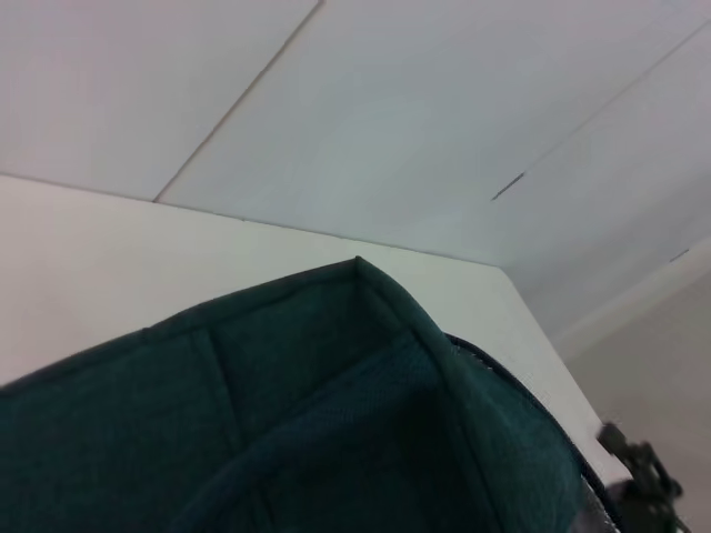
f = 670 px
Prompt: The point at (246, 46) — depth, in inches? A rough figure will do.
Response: 16

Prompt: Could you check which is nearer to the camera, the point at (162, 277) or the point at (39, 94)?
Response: point at (39, 94)

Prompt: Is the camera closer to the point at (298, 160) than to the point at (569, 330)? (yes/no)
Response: Yes.

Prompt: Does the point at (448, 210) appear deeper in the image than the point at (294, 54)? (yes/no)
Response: Yes.

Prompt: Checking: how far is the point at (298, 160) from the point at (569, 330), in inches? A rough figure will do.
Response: 40

